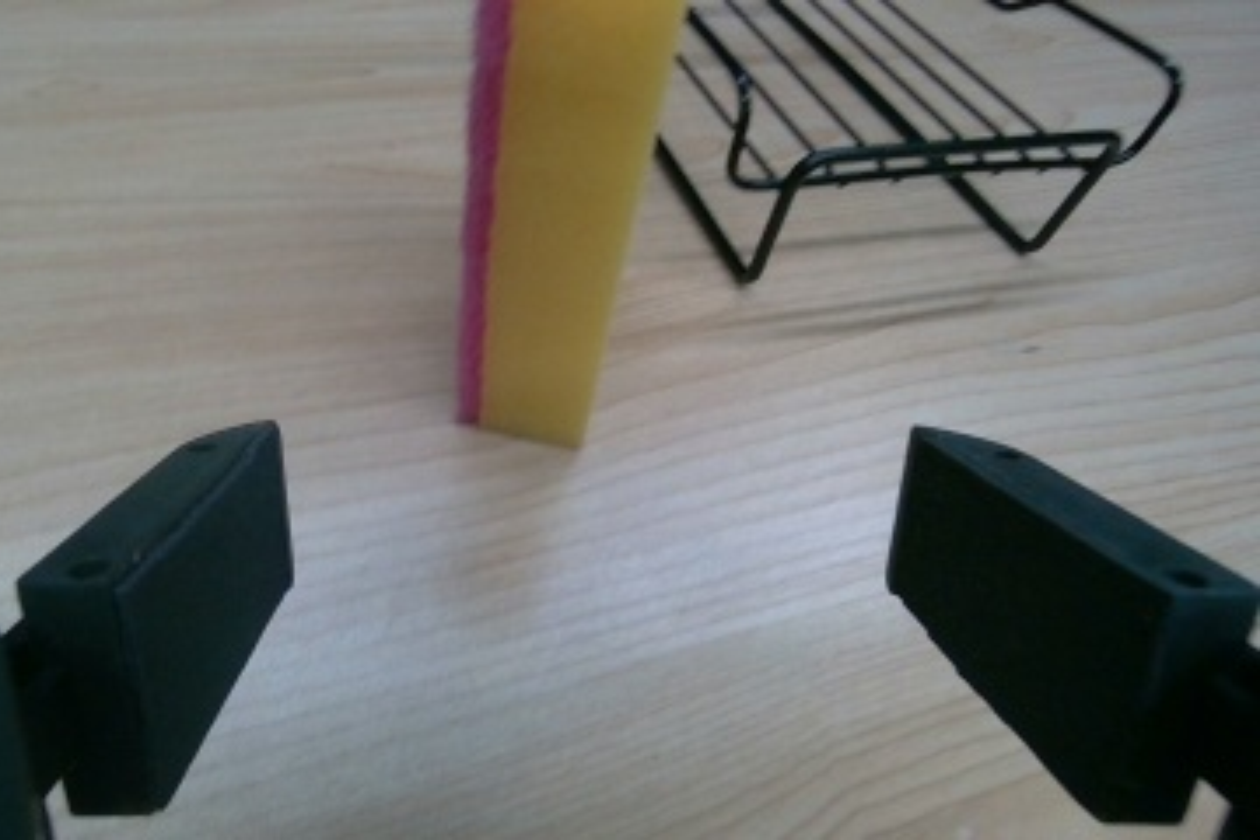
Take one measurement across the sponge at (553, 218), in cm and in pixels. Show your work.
Actual size ≈ 2.9 cm
Edge pixels: (466, 212), (630, 224)
Size in pixels = √((630 - 466)² + (224 - 212)²) = 164 px
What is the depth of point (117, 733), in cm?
6.5
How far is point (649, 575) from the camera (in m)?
0.165
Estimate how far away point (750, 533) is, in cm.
17.4
